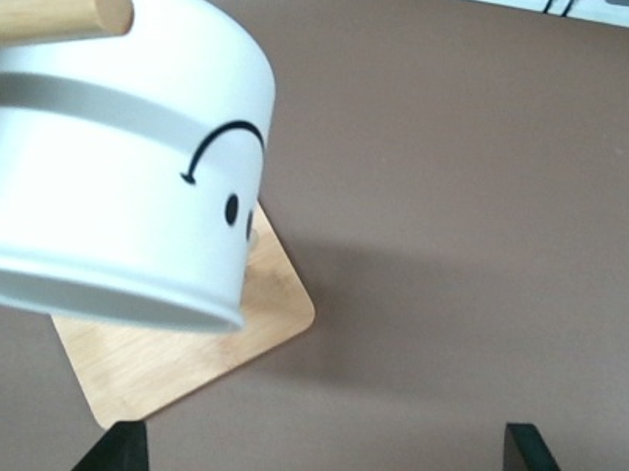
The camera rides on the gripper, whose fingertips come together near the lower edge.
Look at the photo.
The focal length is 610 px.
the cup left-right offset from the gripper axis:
Left 2.0 inches.
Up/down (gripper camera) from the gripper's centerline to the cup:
Up.
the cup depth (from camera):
5.9 inches.
